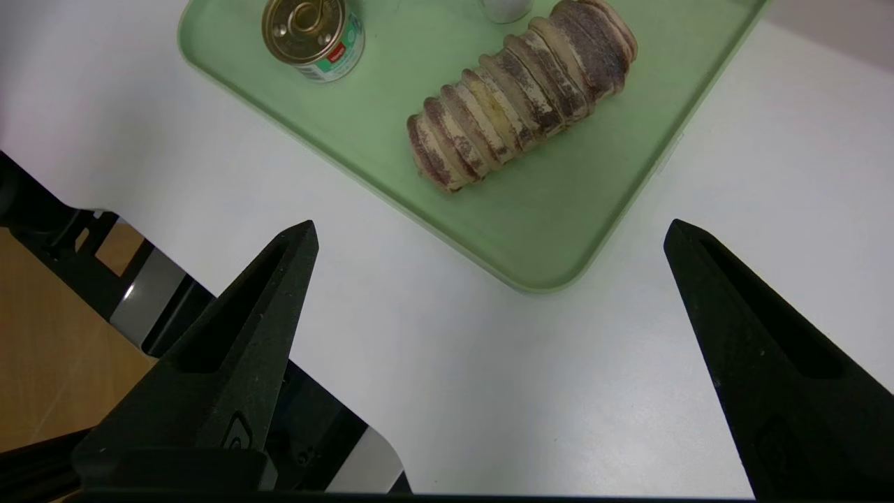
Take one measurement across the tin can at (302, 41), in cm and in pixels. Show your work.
Real span ≈ 7.0 cm
Opposite edges: (264, 41), (364, 41)
Span in pixels = 364 - 264 = 100 px
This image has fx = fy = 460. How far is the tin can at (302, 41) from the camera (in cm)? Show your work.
Distance from the camera = focal length * real span / span in pixels = 460 * 7.0 / 100 = 32.2 cm
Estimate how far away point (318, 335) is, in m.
0.338
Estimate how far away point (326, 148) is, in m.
0.344
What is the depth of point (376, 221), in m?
0.333
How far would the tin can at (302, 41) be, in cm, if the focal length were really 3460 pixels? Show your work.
Distance from the camera = focal length * real span / span in pixels = 3460 * 7.0 / 100 = 242.2 cm
